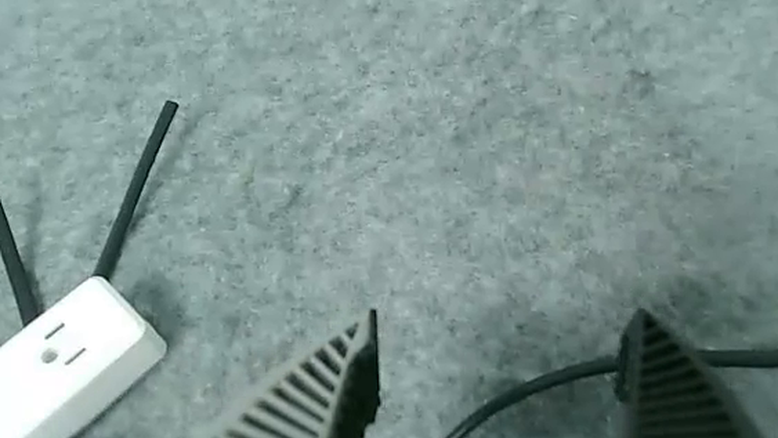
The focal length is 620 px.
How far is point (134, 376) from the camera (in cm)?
19.4
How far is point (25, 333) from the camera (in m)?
0.186
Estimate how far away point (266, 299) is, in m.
0.204
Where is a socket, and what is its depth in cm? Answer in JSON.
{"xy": [68, 361], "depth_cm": 18.1}
